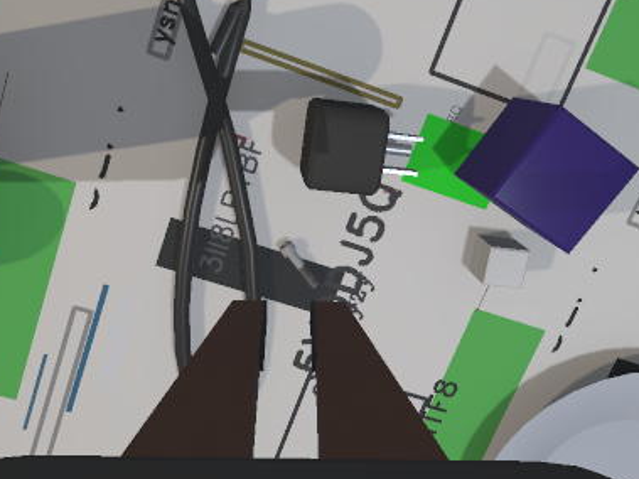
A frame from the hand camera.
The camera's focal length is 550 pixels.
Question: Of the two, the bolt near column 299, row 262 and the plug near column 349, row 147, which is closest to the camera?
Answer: the plug

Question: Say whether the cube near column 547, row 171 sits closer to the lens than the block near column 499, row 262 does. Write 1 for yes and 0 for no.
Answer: 1

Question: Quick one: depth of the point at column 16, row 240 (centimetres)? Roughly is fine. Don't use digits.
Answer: twenty-two centimetres

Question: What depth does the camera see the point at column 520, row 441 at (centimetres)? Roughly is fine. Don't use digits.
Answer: twenty-six centimetres

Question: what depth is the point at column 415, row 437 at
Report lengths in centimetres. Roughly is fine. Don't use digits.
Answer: nine centimetres

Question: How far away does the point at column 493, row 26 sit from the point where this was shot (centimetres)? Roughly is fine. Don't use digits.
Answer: twenty-one centimetres

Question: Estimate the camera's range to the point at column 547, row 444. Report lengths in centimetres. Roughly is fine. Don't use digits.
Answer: twenty-seven centimetres

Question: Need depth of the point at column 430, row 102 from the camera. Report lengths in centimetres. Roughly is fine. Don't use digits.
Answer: twenty-two centimetres

